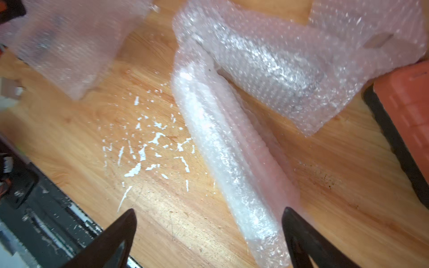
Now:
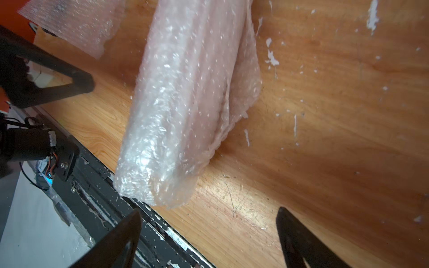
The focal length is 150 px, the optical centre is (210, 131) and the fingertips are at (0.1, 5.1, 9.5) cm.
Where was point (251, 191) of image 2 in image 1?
[185, 222]
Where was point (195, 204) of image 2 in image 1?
[146, 232]
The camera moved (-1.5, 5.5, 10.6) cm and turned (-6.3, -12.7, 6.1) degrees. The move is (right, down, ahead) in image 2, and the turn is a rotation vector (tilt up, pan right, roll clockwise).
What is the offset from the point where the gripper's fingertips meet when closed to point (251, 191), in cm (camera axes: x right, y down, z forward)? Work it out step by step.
Same point in image 1: (185, 222)
Lens distortion: small
Corrected for the turn = (185, 222) rotated by (6.3, 12.7, -6.1) degrees = (227, 201)
Parallax in x = 227 - 251 = -24 px
Pixels from centre = 227 - 210 = 17 px
Depth = (focal length * move right - pixels from centre * move ahead) / parallax = (150 * (-1.5) - 17 * 10.6) / (-24) = (-225 - 180.2) / (-24) = -405.2 / (-24) = 16.9 cm
Right of the camera ~ 4.7 cm
Down from the camera ~ 6.3 cm
Offset = (right, down, depth) - fingertips = (4.7, 6.3, 16.9) - (0.1, 5.1, 9.5) = (4.6, 1.2, 7.4) cm
Would the fingertips close on that exact spot? no
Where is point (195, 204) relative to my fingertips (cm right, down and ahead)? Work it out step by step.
Same point in image 1: (146, 232)
Lens distortion: small
Corrected for the turn = (146, 232) rotated by (6.3, 12.7, -6.1) degrees = (194, 209)
Parallax in y = 209 - 204 = 5 px, too small to triangulate
Depth ~ 19.5 cm
Right of the camera ~ -1.8 cm
Down from the camera ~ 9.0 cm
Offset = (right, down, depth) - fingertips = (-1.8, 9.0, 19.5) - (0.1, 5.1, 9.5) = (-1.9, 3.9, 10.0) cm
Would the fingertips close on that exact spot? no
